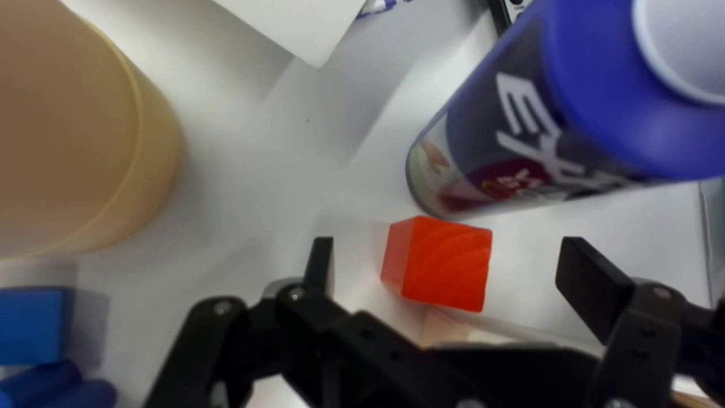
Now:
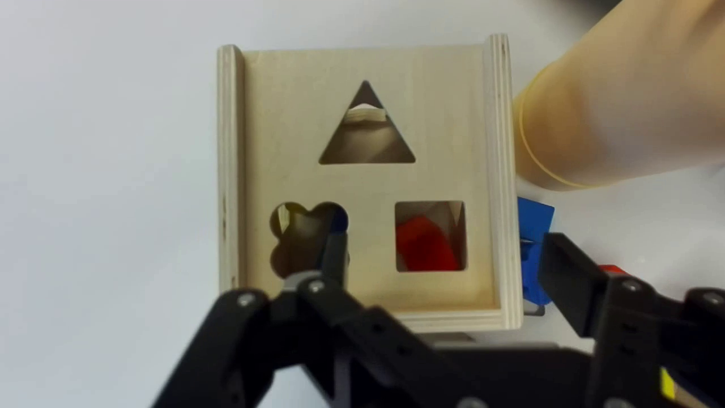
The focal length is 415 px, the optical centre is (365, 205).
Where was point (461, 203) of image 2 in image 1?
out of view
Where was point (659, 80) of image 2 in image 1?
out of view
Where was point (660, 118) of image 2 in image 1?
out of view
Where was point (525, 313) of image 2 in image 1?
out of view
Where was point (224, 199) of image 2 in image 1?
out of view
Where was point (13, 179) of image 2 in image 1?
out of view
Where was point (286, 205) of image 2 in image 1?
out of view
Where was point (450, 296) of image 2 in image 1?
out of view
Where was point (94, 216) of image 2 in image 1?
out of view
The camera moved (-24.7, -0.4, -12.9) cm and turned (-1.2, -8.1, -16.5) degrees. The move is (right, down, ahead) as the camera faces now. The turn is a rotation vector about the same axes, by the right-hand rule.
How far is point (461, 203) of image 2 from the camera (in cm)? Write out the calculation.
In image 1: out of view, so can't triangulate
Depth: about 20.9 cm
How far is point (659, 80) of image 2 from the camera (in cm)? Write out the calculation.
In image 1: out of view, so can't triangulate
Depth: about 15.7 cm
